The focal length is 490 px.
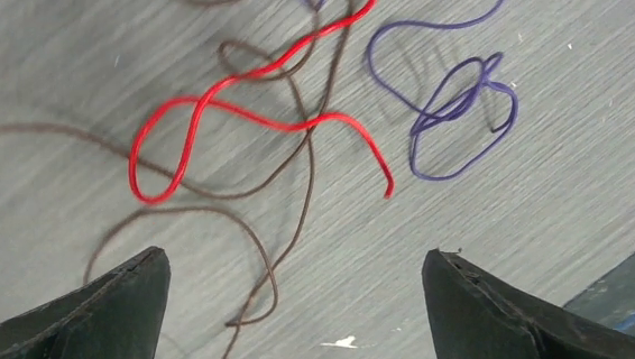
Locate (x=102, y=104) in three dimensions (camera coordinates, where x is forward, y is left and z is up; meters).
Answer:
(0.185, 0.082, 0.028)

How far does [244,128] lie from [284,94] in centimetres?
2.2

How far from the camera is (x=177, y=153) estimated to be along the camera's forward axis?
0.20 m

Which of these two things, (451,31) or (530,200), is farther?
(530,200)

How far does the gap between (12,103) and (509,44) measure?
21.4cm

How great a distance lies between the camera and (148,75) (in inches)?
7.34

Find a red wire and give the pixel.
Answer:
[255, 118]

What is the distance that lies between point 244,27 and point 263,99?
3.0cm

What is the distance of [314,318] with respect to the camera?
262 mm

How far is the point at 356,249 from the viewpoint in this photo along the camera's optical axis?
0.828 ft

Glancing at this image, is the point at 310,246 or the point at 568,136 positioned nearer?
the point at 310,246

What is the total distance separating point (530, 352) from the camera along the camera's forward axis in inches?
3.21

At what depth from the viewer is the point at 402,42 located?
21.5cm

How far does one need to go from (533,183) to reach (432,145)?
7.5 centimetres

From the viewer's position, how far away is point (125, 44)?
0.18 m

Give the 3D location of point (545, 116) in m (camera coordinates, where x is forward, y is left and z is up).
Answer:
(0.258, -0.121, 0.033)

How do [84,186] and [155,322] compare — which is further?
[84,186]

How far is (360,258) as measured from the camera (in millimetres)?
256
